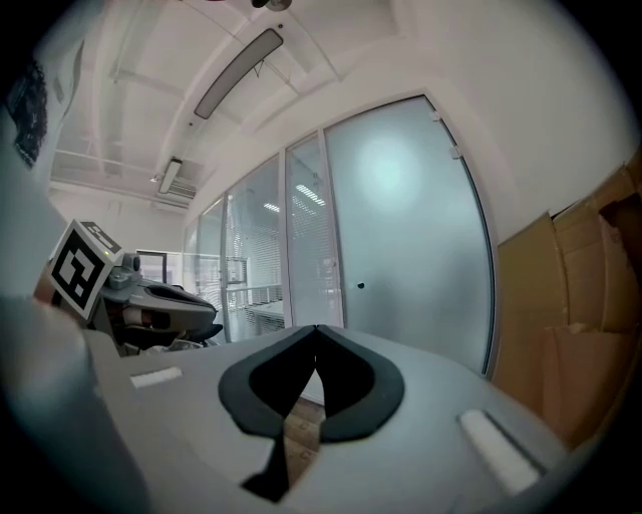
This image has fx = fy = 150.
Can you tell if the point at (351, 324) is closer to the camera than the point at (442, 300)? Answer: No.
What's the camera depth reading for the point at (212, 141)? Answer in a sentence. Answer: It's 2.16m away.
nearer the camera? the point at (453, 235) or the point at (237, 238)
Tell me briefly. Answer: Going with the point at (453, 235).
